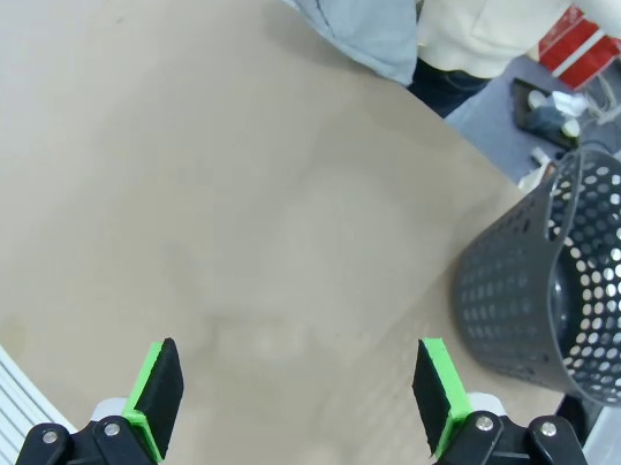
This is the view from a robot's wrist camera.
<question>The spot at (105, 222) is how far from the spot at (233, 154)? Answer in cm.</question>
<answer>16.8 cm</answer>
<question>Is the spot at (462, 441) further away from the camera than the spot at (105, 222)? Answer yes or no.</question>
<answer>No</answer>
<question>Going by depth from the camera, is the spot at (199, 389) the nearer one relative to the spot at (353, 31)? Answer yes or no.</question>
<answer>Yes</answer>
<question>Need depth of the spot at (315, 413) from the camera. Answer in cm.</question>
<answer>42.5 cm</answer>
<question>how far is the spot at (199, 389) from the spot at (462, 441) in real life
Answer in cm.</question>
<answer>38.0 cm</answer>
